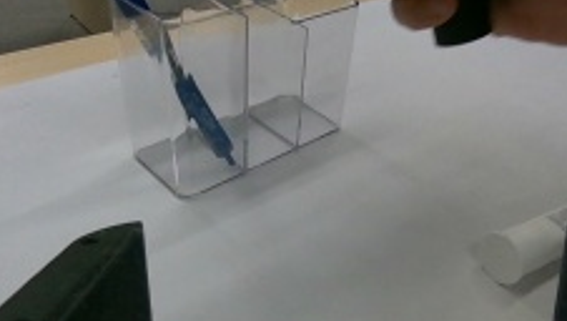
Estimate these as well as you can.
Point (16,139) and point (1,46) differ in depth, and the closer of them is point (16,139).
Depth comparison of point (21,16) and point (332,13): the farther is point (21,16).
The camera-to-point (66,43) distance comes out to 50.7 cm.
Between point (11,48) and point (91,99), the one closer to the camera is point (91,99).
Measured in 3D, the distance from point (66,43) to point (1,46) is 167.1 cm.
